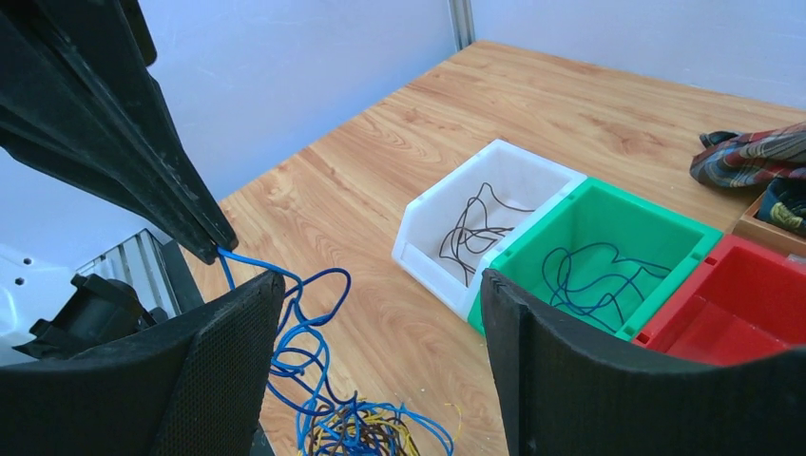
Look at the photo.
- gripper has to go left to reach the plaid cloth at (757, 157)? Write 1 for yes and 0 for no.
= 0
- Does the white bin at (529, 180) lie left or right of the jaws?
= right
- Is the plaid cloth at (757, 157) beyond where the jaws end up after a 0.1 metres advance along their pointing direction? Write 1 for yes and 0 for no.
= 1
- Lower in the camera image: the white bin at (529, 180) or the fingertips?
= the fingertips
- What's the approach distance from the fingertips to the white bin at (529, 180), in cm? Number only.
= 25.7
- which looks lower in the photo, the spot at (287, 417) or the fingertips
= the spot at (287, 417)
